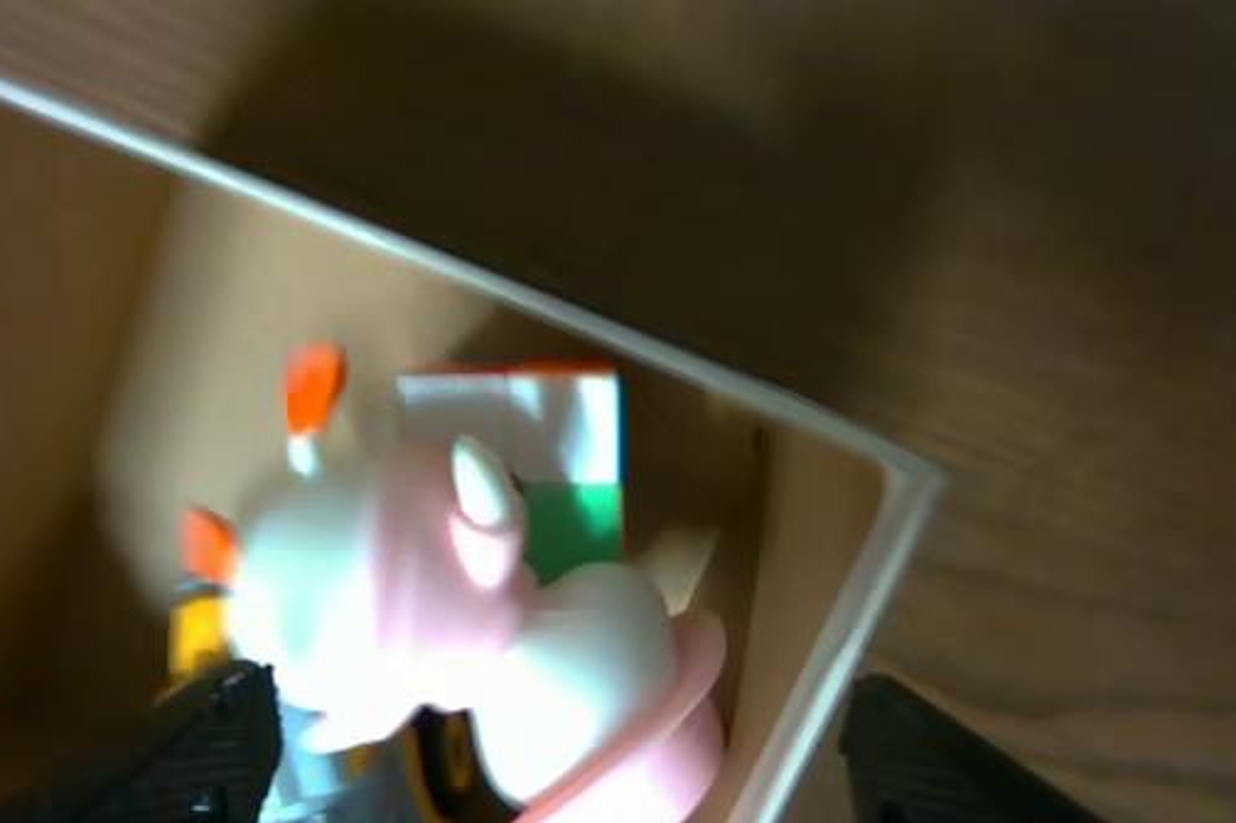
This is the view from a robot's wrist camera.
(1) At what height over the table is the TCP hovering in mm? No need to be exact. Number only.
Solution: 139
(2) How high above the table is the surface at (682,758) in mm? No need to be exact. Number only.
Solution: 80
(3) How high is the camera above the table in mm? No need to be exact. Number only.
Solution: 226
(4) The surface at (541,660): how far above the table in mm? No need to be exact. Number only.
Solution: 80
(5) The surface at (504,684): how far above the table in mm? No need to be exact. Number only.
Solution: 81
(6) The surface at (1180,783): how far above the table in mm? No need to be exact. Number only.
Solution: 0
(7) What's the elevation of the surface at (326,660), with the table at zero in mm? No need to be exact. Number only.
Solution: 93
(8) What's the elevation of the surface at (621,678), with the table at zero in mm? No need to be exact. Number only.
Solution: 81
